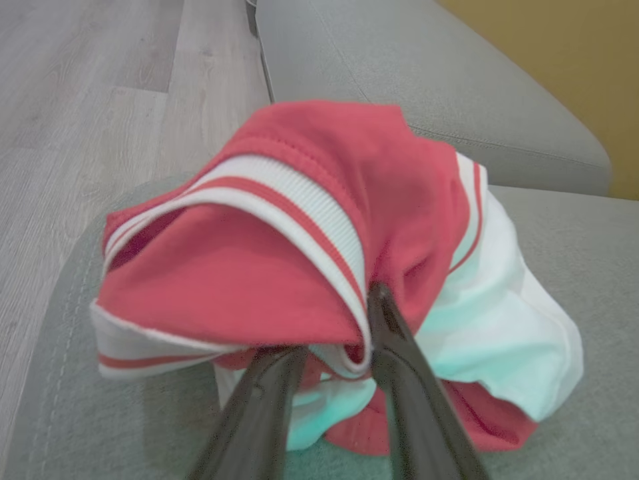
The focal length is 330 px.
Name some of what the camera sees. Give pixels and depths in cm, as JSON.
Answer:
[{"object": "yellow wall", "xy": [608, 81], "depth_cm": 62.9}]

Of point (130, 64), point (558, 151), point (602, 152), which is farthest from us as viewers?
point (130, 64)

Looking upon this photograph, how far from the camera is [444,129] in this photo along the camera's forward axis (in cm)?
43.5

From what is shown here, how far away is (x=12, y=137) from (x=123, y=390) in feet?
2.717

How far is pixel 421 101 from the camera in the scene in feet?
1.505

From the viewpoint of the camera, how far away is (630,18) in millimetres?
597

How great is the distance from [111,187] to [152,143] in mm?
175

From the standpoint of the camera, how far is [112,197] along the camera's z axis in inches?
26.02

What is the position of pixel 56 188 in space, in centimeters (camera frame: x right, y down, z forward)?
(-49.6, -9.8, 64.6)

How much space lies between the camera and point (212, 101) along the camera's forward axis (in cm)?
98.8

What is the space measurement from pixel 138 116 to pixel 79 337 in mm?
839

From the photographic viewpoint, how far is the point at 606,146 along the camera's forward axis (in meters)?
0.621

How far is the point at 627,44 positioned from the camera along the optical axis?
600mm

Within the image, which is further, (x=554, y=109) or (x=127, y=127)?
(x=127, y=127)

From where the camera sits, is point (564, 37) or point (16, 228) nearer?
point (16, 228)

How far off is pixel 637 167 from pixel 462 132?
41.5 centimetres

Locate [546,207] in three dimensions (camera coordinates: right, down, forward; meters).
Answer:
(0.243, -0.034, 0.344)

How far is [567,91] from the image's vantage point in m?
0.704
